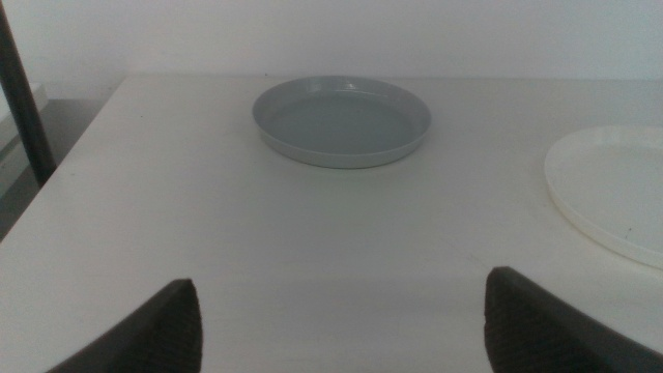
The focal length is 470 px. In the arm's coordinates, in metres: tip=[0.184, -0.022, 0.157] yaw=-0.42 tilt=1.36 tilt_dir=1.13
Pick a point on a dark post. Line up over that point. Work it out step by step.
Dark post: pixel (25, 104)
Going straight down, the gripper lands: below the image
Gap right in the image ≈ -0.248 m
Gap up in the image ≈ 0.280 m
Image right, in the arm's axes = (cos(yaw), sin(yaw)) = (cos(-0.42), sin(-0.42)) = (0.913, -0.408)
Image up, in the arm's axes = (-sin(yaw), cos(yaw)) = (0.408, 0.913)
Move = gap right × image right + gap up × image up = -0.248 × (0.913, -0.408) + 0.280 × (0.408, 0.913) = (-0.112, 0.357) m
Goal = tip + move = (0.184, -0.022) + (-0.112, 0.357) = (0.072, 0.335) m
Distance to move = √((-0.112)² + 0.357²) = 0.374 m
Lined up already (within 0.02 m)? 0.374 ≥ 0.02, so no
